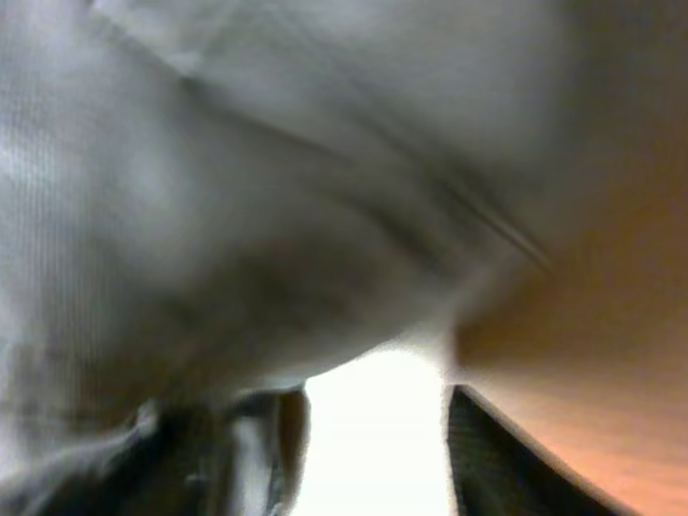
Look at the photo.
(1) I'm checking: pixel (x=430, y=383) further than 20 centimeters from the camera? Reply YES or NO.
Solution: NO.
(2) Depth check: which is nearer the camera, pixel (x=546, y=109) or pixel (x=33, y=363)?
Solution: From the camera's viewpoint, the closer of pixel (x=546, y=109) and pixel (x=33, y=363) is pixel (x=546, y=109).
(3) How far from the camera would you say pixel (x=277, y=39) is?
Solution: In camera coordinates, pixel (x=277, y=39) has a depth of 10.0 centimeters.
